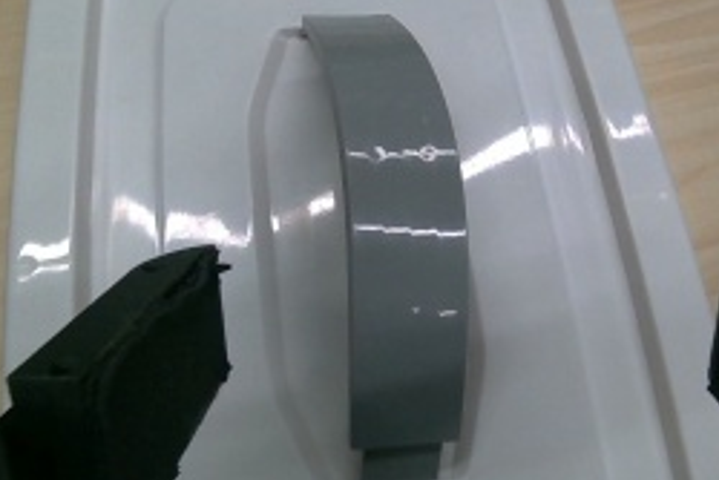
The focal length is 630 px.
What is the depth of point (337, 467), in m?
0.143
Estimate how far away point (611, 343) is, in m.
0.165
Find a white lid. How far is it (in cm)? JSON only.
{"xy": [381, 262], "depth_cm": 12.1}
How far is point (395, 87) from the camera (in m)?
0.135
